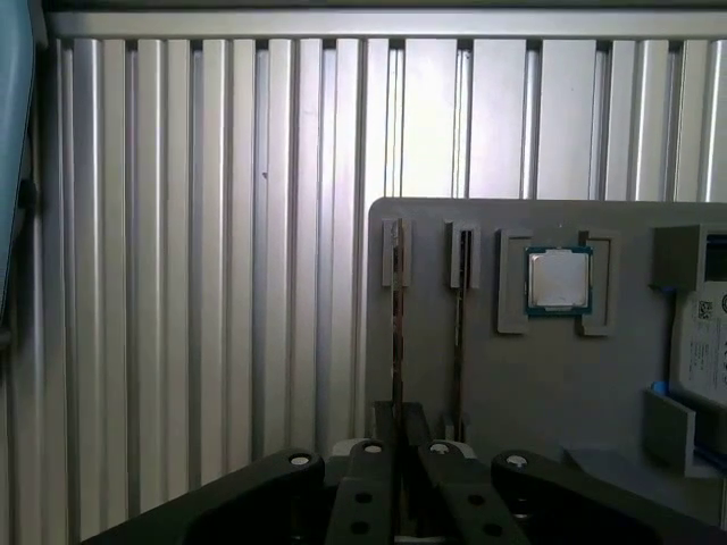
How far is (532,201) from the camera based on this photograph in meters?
0.253

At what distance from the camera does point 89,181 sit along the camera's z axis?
271 millimetres

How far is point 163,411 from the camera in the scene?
27.9cm

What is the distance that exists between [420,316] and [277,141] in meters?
0.132

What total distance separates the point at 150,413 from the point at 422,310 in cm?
18.0

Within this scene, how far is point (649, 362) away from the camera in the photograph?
254mm

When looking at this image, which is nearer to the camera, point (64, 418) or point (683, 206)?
point (683, 206)

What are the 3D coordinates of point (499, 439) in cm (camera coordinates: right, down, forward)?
(7.9, 9.5, 26.1)

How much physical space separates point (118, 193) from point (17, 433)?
0.167 metres

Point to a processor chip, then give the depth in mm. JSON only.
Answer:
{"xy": [557, 281], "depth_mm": 242}

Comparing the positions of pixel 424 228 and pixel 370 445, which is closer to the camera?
pixel 370 445

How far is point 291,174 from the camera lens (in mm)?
265

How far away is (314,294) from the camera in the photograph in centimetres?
26.8

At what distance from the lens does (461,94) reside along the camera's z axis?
259 mm

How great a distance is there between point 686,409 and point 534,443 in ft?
0.259

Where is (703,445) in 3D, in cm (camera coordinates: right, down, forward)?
(17.0, 8.4, 22.2)

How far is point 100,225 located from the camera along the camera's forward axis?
27.2 centimetres

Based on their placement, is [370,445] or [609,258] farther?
[609,258]
